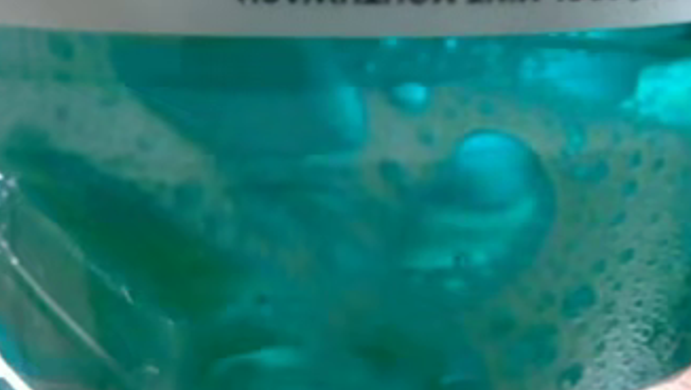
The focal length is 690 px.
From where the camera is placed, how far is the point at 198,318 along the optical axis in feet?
0.167

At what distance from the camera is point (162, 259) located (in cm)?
5.1

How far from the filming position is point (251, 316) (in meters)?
0.051

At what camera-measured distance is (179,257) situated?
0.168ft

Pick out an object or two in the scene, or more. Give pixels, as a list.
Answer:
- mouthwash bottle [310, 242]

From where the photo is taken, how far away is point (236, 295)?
0.051 meters
